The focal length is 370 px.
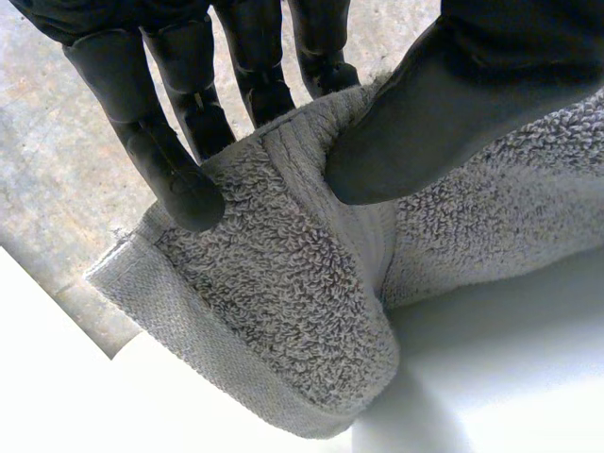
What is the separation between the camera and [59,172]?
0.574m

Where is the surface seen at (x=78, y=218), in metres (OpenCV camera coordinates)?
(-0.361, -0.018, 0.593)

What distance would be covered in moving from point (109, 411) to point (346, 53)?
2.159 ft

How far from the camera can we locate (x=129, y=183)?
0.602 metres

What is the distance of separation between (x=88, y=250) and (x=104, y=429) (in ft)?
0.970

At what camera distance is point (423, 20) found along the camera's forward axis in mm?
682

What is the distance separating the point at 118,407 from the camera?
453 millimetres

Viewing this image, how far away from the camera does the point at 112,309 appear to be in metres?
0.634

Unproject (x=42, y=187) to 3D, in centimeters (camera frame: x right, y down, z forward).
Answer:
(-40.5, -6.6, 57.2)

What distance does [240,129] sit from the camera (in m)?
0.636

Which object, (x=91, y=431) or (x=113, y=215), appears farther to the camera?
(x=113, y=215)

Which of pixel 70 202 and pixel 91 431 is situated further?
pixel 70 202

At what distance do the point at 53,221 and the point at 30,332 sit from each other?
0.562ft

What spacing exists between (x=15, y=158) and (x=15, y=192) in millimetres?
52

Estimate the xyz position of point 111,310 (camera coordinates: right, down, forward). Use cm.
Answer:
(-32.9, 14.0, 63.4)

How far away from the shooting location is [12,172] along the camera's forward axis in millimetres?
557

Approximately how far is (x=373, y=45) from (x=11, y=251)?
0.696 metres

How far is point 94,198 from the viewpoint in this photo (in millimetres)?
593

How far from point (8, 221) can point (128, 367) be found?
29.6cm

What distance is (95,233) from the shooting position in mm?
603
